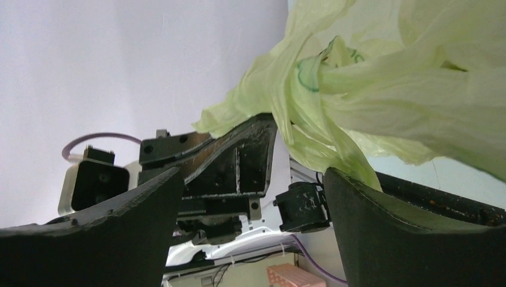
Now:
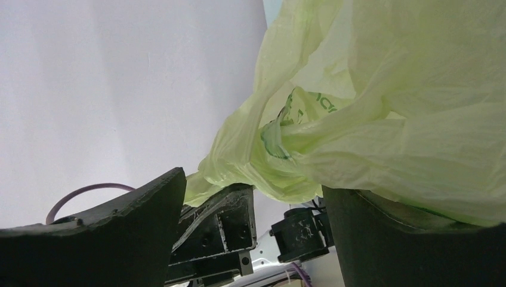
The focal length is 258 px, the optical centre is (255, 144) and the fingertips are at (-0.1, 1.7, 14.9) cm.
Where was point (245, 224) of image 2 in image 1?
[260, 169]
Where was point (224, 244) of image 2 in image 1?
[237, 185]
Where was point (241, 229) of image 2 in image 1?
[255, 174]
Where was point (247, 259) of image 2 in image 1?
[256, 205]
